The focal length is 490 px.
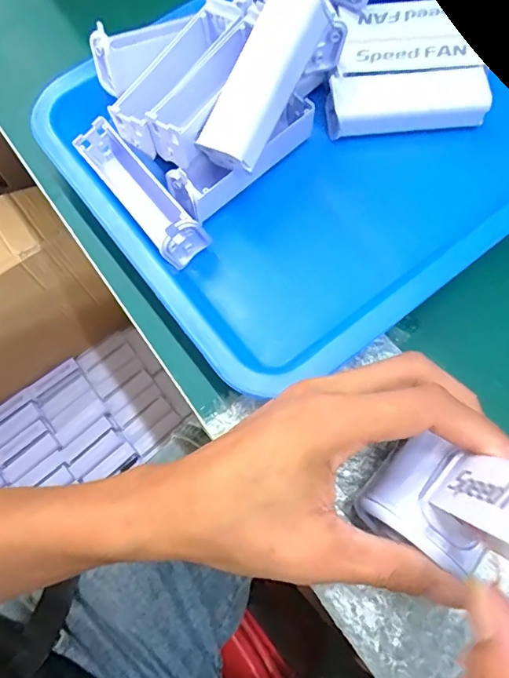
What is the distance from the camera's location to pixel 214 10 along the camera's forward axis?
305 mm

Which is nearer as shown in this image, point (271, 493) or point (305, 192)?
point (271, 493)

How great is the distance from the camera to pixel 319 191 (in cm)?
34.4

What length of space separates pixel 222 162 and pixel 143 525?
0.203 m

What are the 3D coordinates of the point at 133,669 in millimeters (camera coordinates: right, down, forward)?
(-91, 250, 372)

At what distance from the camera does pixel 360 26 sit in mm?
341

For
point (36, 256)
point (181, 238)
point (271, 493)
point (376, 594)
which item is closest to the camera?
point (271, 493)

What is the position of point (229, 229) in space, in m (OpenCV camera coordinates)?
(-0.016, -0.071, 0.321)

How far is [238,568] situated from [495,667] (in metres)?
0.097

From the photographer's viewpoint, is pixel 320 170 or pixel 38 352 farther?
pixel 38 352

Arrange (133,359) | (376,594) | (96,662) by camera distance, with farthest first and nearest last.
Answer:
(133,359) > (96,662) > (376,594)

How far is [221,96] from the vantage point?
277 millimetres

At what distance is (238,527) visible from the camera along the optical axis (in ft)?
0.656

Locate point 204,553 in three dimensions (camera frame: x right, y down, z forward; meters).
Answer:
(-0.021, 0.090, 0.206)

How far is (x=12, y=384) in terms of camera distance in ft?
2.955

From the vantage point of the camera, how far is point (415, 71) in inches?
13.00

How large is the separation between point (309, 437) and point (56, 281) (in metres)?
0.650

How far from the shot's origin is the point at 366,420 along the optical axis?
19.3 centimetres

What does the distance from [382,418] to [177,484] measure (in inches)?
3.76

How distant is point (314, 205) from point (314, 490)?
21.1 centimetres

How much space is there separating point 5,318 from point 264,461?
663mm

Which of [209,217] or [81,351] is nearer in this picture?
[209,217]

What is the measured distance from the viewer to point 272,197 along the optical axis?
33.4 centimetres
